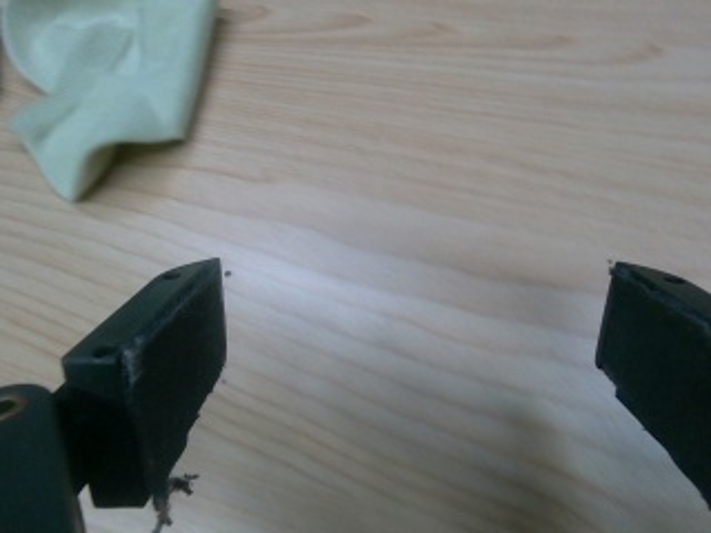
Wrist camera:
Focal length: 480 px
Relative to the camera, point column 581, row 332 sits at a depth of 5 inches.
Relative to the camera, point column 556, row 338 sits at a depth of 5 inches.
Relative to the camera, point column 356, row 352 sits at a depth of 5 inches.
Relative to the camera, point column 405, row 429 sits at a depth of 5 inches.
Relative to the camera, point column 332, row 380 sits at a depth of 5 inches.
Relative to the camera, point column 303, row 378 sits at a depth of 5 inches.
